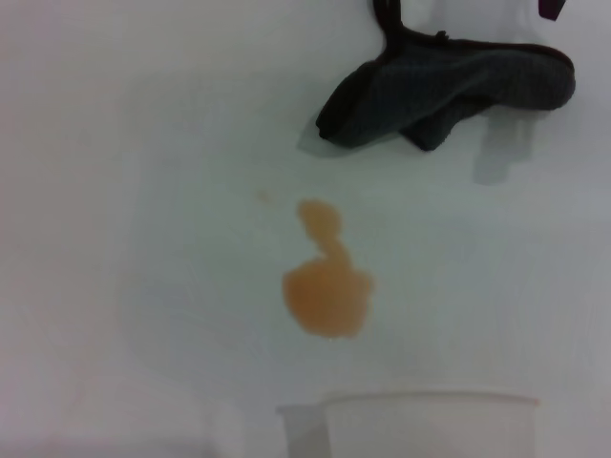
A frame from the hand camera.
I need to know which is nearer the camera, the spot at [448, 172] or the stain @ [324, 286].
the stain @ [324, 286]
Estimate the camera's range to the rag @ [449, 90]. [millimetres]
approx. 280 mm
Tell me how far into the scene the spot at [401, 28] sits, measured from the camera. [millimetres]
approx. 335 mm
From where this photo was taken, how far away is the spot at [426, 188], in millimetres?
approx. 292 mm
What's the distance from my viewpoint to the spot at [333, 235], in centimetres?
approx. 27.0 cm
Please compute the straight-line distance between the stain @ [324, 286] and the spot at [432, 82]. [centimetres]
approx. 11.1 cm
